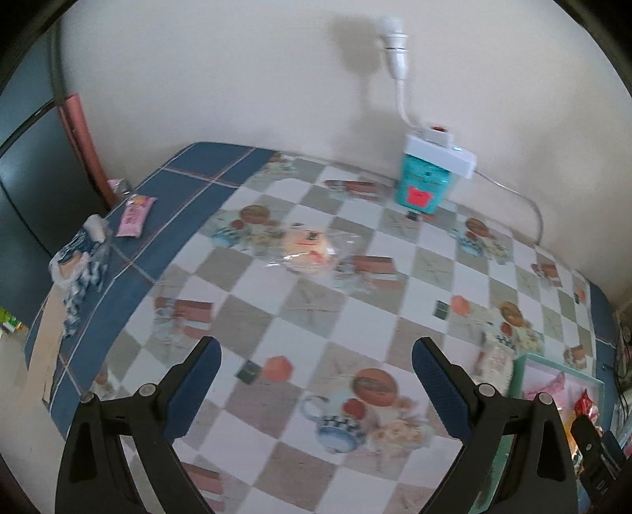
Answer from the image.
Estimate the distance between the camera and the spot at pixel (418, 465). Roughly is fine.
The estimated depth of the spot at pixel (418, 465) from the camera is 7 inches.

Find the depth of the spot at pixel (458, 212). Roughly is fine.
From the lens, the spot at pixel (458, 212) is about 16 inches away.

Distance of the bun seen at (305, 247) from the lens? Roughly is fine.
As far as I can tell, the bun seen at (305, 247) is 11 inches from the camera.

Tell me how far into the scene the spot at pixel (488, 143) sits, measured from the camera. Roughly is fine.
The depth at the spot at pixel (488, 143) is 11 inches.

